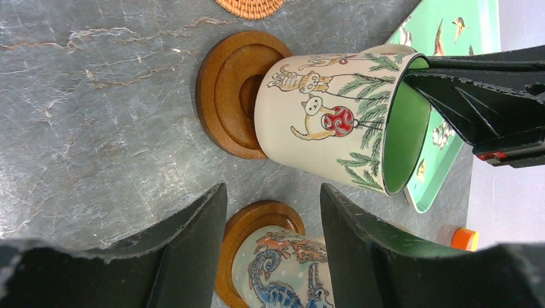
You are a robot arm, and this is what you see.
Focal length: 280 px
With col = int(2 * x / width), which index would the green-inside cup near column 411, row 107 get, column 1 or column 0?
Column 1
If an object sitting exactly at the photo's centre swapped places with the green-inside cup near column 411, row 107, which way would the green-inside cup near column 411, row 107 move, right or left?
Left
